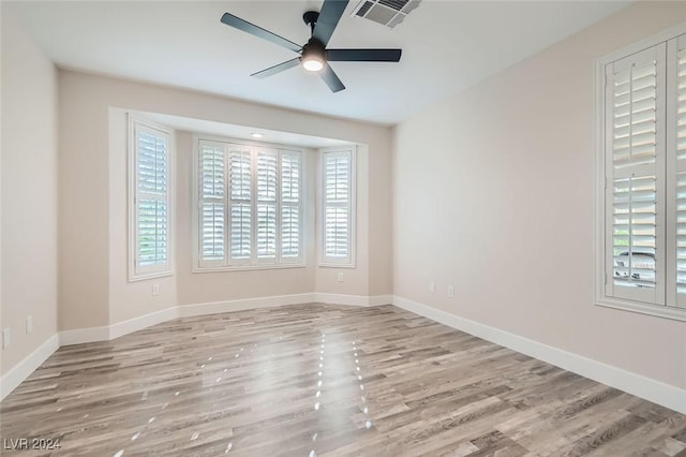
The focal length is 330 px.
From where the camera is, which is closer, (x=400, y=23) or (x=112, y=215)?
(x=400, y=23)

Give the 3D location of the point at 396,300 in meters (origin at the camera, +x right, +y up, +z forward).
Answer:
(0.82, -1.12, 5.02)

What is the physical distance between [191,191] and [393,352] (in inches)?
132

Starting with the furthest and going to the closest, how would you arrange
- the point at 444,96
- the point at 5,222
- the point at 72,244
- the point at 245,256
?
the point at 245,256 > the point at 444,96 > the point at 72,244 > the point at 5,222

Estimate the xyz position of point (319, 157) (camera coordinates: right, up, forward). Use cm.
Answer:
(-37, 116, 528)

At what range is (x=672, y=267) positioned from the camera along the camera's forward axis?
2162 millimetres

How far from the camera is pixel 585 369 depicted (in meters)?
2.63

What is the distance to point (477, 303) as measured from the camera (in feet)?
11.9

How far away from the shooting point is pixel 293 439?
1.87 m

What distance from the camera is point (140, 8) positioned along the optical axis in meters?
2.38

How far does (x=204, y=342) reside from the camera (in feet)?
11.2

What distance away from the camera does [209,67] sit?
322cm

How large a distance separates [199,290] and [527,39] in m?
4.66

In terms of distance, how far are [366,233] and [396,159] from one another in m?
1.23

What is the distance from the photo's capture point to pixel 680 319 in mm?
2131

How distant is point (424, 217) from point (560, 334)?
206 centimetres

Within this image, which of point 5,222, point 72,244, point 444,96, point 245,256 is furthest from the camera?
point 245,256

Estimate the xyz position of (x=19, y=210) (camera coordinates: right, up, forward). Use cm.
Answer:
(-253, 14, 255)

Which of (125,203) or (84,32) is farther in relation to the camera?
(125,203)

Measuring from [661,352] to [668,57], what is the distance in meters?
1.99

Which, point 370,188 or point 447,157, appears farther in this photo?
point 370,188

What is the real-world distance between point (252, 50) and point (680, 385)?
410 centimetres

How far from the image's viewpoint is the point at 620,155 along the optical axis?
243 centimetres
